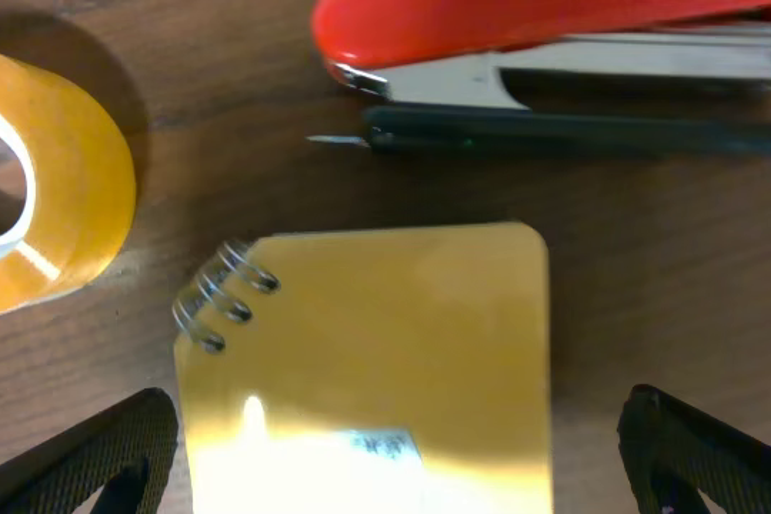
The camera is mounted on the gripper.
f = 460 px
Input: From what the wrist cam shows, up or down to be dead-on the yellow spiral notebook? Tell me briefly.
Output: Up from the camera's view.
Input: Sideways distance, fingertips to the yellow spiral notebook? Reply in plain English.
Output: 0.6 centimetres left to line up with the yellow spiral notebook.
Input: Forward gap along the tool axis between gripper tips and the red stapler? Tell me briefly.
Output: About 2.1 centimetres along the axis.
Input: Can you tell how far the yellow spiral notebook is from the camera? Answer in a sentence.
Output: Its depth is about 9.6 centimetres.
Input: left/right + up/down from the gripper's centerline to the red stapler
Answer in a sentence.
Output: I'd say 0.6 centimetres right and 7.0 centimetres up.
